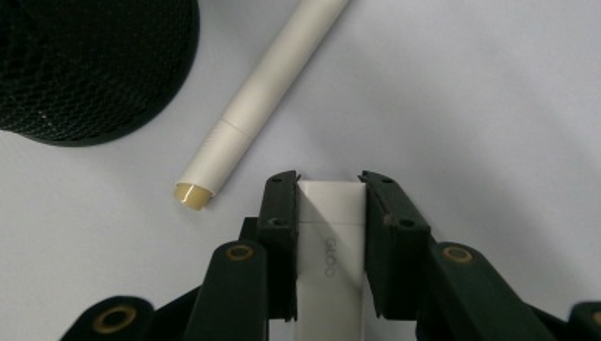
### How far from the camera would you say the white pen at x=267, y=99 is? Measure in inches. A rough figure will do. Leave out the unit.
4

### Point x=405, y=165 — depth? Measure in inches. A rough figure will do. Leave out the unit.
4

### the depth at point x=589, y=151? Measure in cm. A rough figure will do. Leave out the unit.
11

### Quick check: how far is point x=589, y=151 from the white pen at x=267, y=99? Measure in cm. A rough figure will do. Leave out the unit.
11

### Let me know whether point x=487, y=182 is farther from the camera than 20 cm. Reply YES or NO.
NO

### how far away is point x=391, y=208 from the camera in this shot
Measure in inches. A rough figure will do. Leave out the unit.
3

